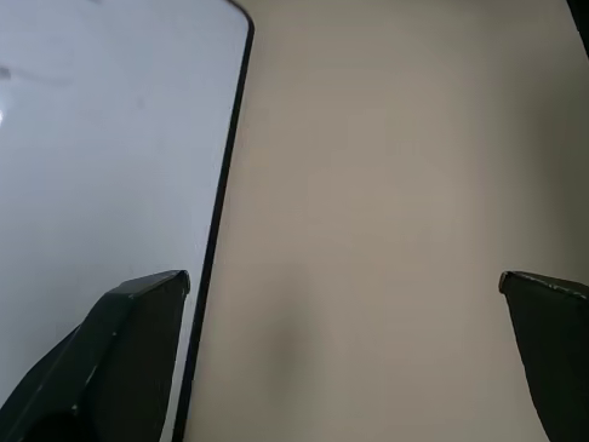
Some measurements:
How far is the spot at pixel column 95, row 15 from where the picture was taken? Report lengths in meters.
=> around 0.24 m
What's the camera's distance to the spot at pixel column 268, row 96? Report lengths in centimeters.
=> around 30 cm
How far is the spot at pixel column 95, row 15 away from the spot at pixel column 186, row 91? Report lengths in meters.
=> around 0.05 m
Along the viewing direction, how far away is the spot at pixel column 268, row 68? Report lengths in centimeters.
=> around 31 cm
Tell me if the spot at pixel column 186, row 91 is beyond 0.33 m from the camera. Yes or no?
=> no
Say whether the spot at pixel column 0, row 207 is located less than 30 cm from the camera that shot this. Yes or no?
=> yes
